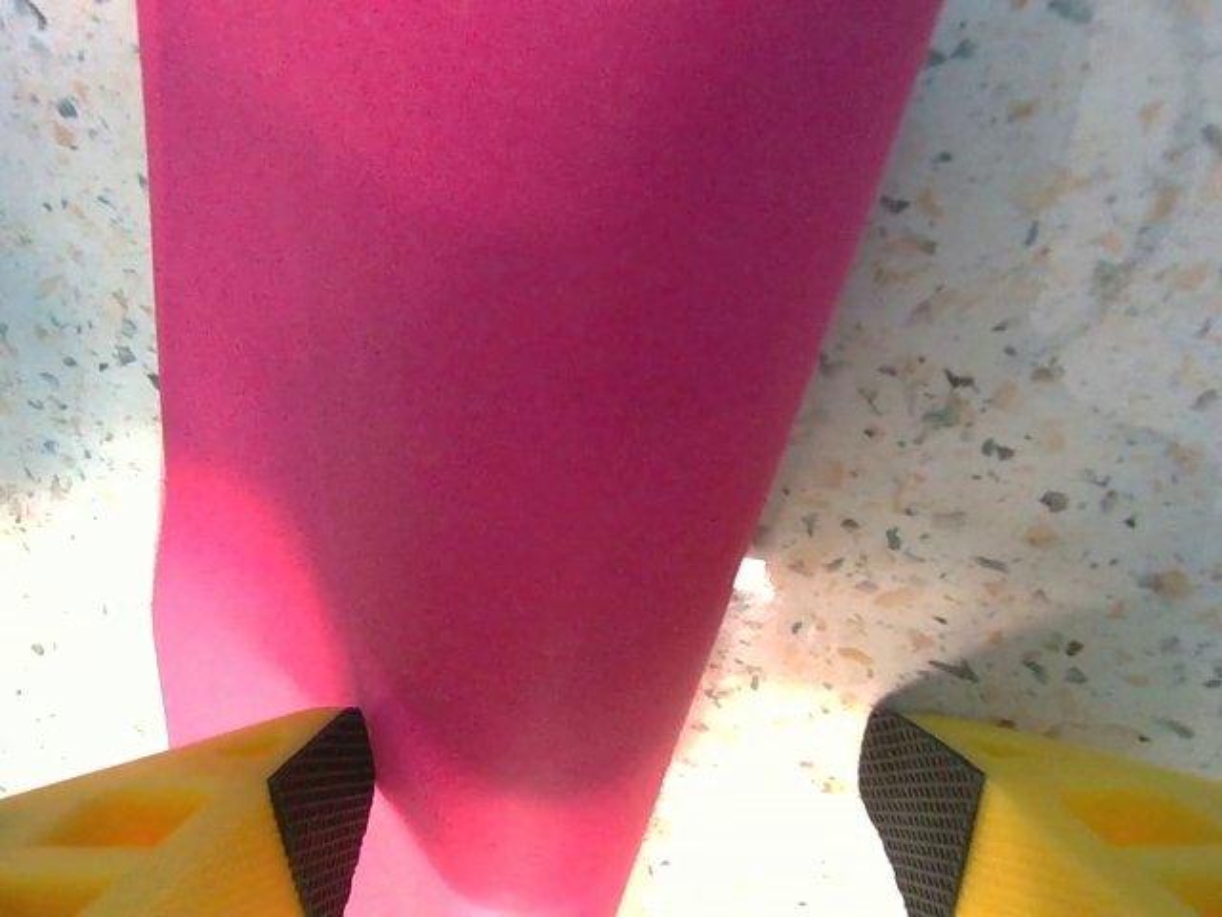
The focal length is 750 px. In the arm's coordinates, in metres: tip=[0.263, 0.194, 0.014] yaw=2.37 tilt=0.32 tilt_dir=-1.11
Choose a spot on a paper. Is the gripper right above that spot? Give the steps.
Paper: pixel (497, 344)
Going straight down, the gripper lands at: (627, 737)
Error right in the picture ≈ -0.013 m
Error up in the picture ≈ 0.049 m
Picture right, in the arm's axes = (cos(yaw), sin(yaw)) = (cos(2.37), sin(2.37)) = (-0.717, 0.697)
Picture up, in the arm's axes = (-sin(yaw), cos(yaw)) = (-0.697, -0.717)
Move = error right · picture right + error up · picture up = -0.013 · (-0.717, 0.697) + 0.049 · (-0.697, -0.717) = (-0.025, -0.044) m
New position = tip + move = (0.263, 0.194) + (-0.025, -0.044) = (0.238, 0.150) m
Distance to move = √((-0.025)² + (-0.044)²) = 0.051 m
Lined up (within 0.02 m)? 0.051 ≥ 0.02, so no
